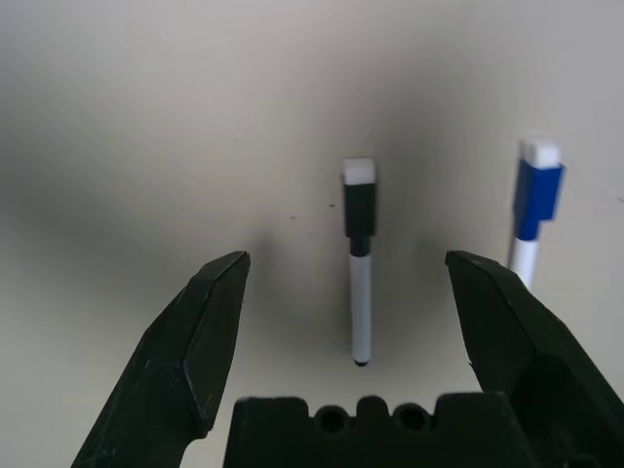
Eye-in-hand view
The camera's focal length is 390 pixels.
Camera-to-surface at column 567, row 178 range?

Approximately 14.3 centimetres.

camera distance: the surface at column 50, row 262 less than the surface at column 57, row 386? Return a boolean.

True

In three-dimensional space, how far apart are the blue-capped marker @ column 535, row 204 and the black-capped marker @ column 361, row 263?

It's about 7.0 centimetres.

